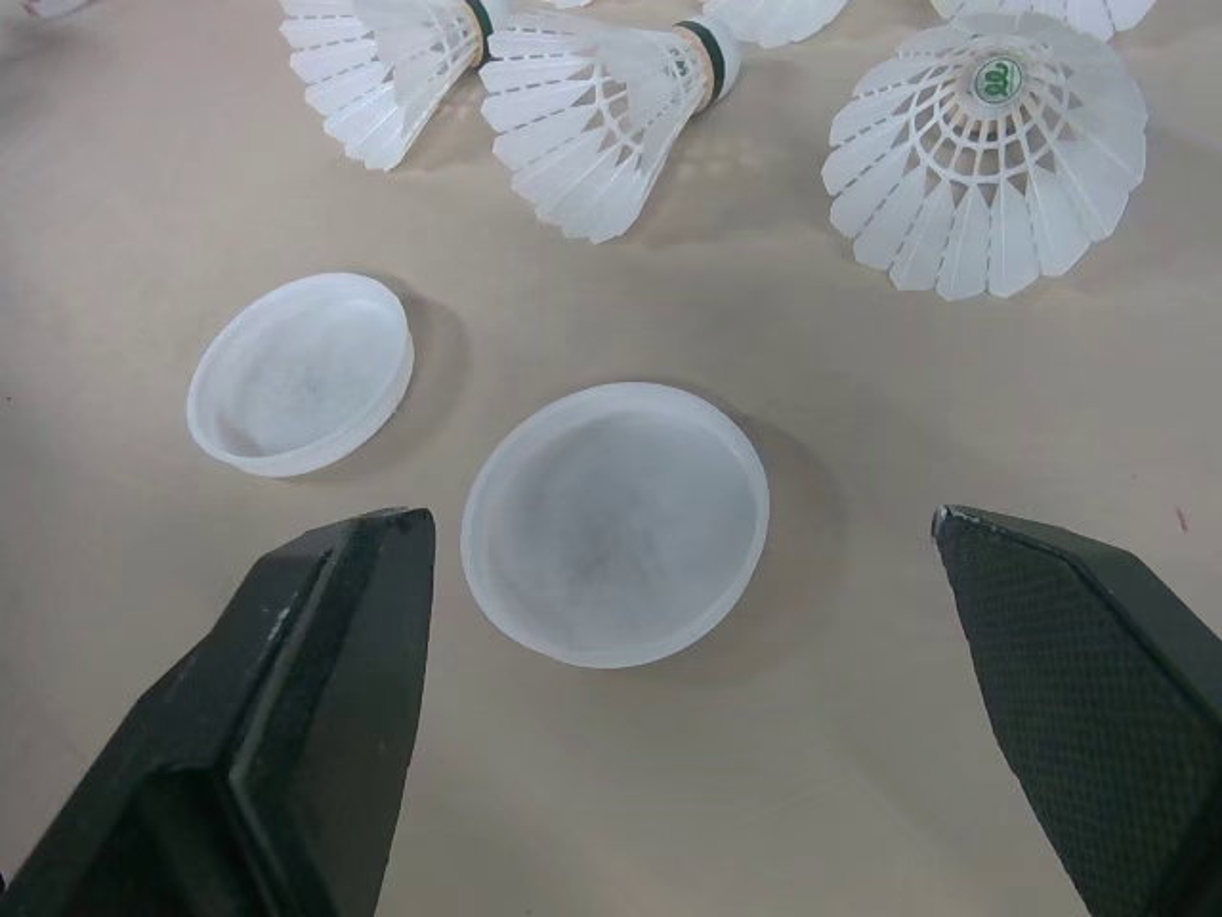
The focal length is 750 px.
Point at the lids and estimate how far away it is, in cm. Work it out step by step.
Pixel: (302, 371)
Endpoints: (198, 446), (403, 309)
Apparent span = √((403 − 198)² + (446 − 309)²) = 247 px
Physical span ≈ 6.7 cm
Distance from the camera = focal length × physical span ÷ apparent span = 750 × 6.7 ÷ 247 = 20.3 cm
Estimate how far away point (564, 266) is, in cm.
21.3
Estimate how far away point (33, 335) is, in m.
0.265
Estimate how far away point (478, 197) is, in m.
0.240
